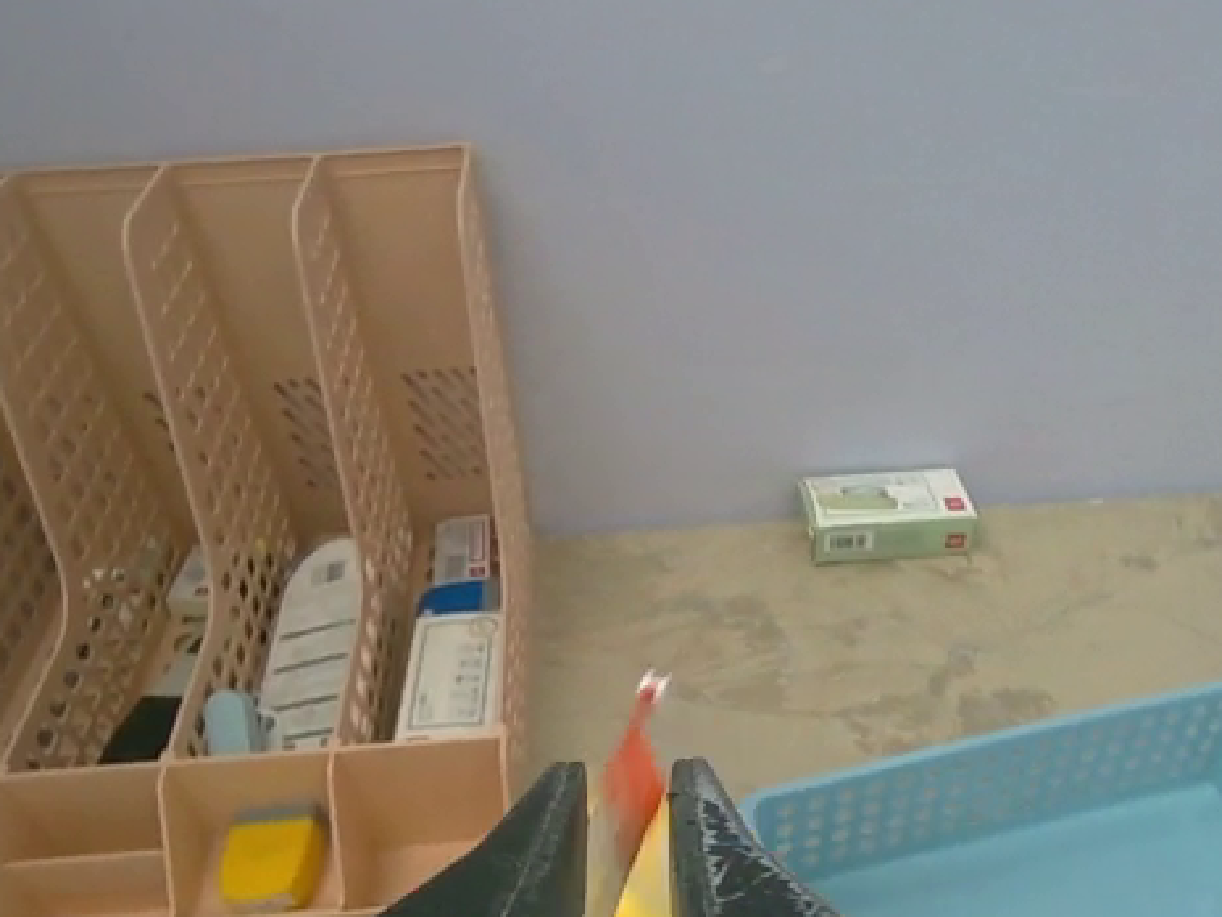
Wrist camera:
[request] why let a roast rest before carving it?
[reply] Resting lets the juices settle back into the meat so fewer run out when it's cut.
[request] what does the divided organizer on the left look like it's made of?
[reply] It looks like molded plastic.
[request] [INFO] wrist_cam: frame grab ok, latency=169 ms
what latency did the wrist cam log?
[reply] The logged latency was 169 ms.
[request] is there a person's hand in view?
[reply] No, none visible.
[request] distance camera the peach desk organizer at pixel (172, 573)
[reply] 67.9 centimetres
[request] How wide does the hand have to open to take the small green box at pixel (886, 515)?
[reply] 6.0 centimetres
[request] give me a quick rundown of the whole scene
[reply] A peach organizer with several compartments stands on the left, holding boxes and other small items. A small green and white box sits against the plain wall on the right, with part of a light blue basket at the lower right. Dark gripper fingers come in from the bottom, with a blurry red and yellow item between them.
